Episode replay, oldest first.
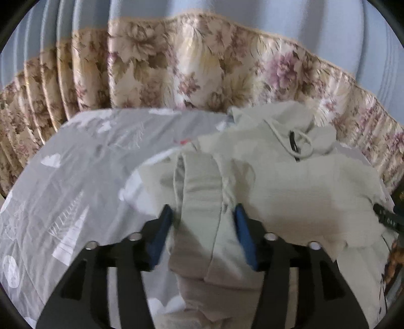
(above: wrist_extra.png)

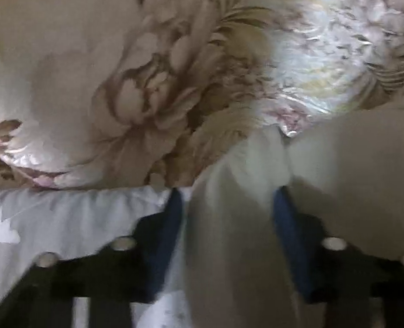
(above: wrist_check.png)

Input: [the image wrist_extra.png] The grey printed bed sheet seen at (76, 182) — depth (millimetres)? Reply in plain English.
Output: The range from the camera to the grey printed bed sheet seen at (76, 182) is 170 mm.
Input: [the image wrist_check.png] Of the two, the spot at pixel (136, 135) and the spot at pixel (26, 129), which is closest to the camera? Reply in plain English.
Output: Looking at the spot at pixel (136, 135) and the spot at pixel (26, 129), what sits nearer the lens is the spot at pixel (26, 129).
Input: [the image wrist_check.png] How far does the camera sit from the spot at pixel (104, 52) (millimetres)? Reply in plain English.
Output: The spot at pixel (104, 52) lies at roughly 117 mm from the camera.
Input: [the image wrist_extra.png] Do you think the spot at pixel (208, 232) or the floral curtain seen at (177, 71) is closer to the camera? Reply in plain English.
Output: Checking the spot at pixel (208, 232) against the floral curtain seen at (177, 71), the one with less depth is the spot at pixel (208, 232).
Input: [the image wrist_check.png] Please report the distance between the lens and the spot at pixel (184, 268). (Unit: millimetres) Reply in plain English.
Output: From the lens, the spot at pixel (184, 268) is about 123 mm away.
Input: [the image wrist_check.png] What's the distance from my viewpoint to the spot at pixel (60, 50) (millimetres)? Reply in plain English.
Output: The distance from the camera to the spot at pixel (60, 50) is 95 mm.
